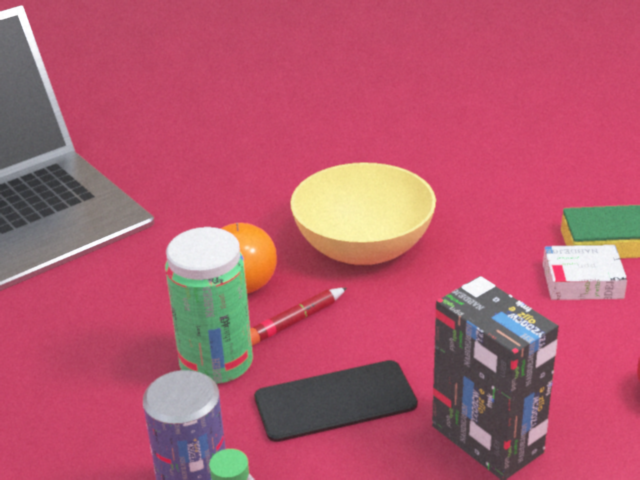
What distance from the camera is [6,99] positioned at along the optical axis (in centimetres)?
146.7

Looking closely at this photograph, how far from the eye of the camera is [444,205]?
1.395m

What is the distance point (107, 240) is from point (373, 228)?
0.328 meters

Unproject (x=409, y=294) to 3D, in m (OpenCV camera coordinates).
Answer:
(0.102, 0.062, 1.247)

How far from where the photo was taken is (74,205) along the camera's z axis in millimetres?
1404

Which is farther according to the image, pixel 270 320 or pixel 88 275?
pixel 88 275

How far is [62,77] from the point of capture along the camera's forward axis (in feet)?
5.696

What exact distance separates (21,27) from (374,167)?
521 millimetres

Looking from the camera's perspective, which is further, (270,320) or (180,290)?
(270,320)

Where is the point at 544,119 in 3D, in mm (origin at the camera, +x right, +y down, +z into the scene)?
(322, -173, 1568)

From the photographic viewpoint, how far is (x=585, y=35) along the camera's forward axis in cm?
179.3

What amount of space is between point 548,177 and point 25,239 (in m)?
0.675

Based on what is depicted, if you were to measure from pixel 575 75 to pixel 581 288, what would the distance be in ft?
1.840

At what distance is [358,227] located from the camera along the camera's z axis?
4.442 feet

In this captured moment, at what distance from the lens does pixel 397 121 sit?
157.9cm

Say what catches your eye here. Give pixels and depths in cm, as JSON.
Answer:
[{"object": "box", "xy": [584, 272], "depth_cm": 122.3}, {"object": "bowl", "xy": [363, 211], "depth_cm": 136.7}]

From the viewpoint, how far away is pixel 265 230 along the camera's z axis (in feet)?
4.473

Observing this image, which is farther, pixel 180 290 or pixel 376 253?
pixel 376 253
